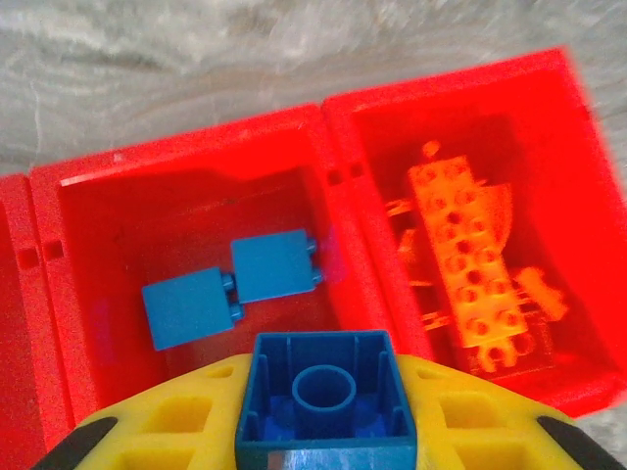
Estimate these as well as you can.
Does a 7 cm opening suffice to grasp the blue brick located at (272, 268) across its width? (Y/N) Y
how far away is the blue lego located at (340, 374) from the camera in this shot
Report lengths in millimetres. The distance from the camera to the blue lego located at (340, 374) is 75 mm.
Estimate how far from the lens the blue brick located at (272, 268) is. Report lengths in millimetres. The distance from the camera to the blue brick located at (272, 268) is 194 mm.
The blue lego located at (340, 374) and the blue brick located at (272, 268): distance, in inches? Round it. The Euclidean distance from the blue lego located at (340, 374) to the blue brick located at (272, 268) measures 5 in.
